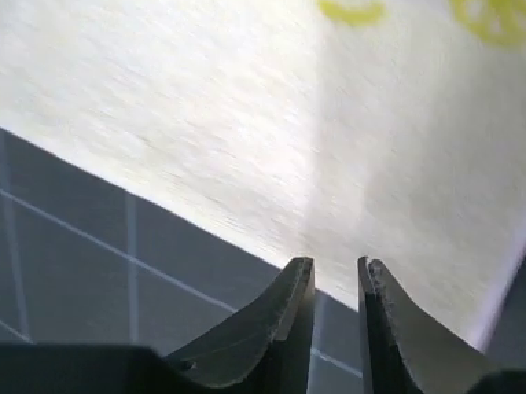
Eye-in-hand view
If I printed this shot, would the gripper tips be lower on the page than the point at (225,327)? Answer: No.
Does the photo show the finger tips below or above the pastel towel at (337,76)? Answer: Below.
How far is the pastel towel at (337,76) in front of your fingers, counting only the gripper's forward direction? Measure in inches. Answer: Approximately 2 in.
